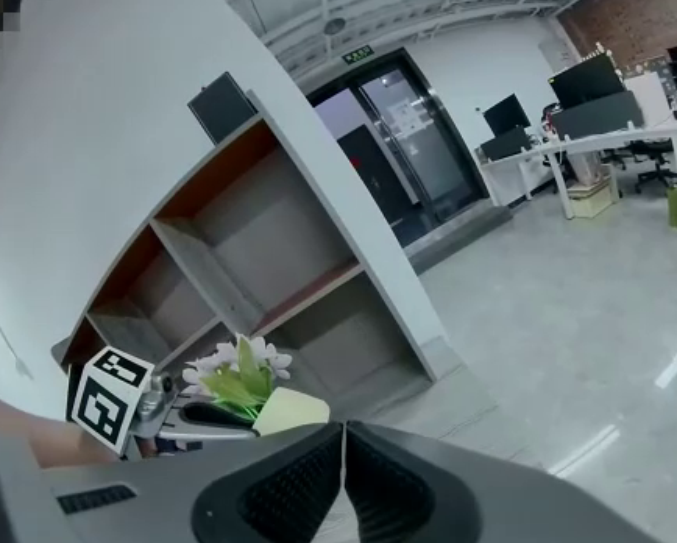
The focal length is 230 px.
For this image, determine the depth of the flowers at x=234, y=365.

26.6 cm.

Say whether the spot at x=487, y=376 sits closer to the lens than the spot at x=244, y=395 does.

No.

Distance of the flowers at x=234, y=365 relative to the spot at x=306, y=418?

11.1 cm.

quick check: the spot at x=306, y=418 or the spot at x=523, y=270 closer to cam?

The spot at x=306, y=418.

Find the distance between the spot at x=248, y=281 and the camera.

49.3 cm.

